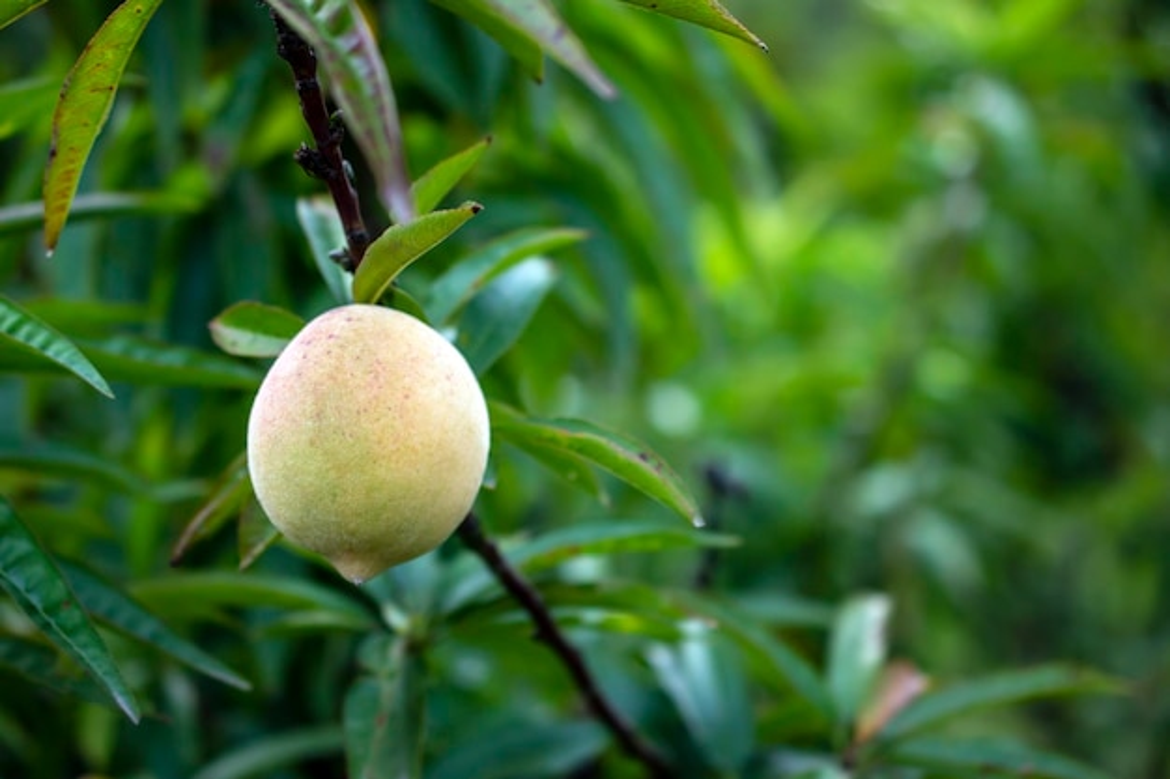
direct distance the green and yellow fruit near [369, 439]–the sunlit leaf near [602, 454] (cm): 8.6
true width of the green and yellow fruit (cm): 6.4
